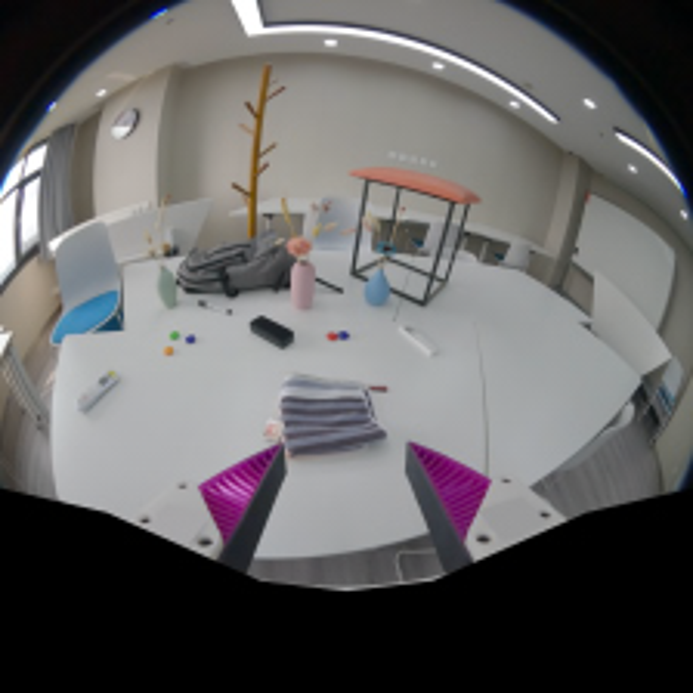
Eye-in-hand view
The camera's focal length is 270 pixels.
**What's the distance from my viewpoint to the point at column 471, row 409? A rough figure will do.**
approximately 0.6 m

**At what distance from the camera does the point at column 549, row 184 appear? A rough figure will do.**
approximately 2.6 m

**How long would a straight line from the point at column 450, row 233 to the point at column 549, row 184 be? A rough figure will do.**
approximately 2.4 m

**What distance is the point at column 477, row 208 from the camera at? A rough figure will do.**
approximately 2.8 m

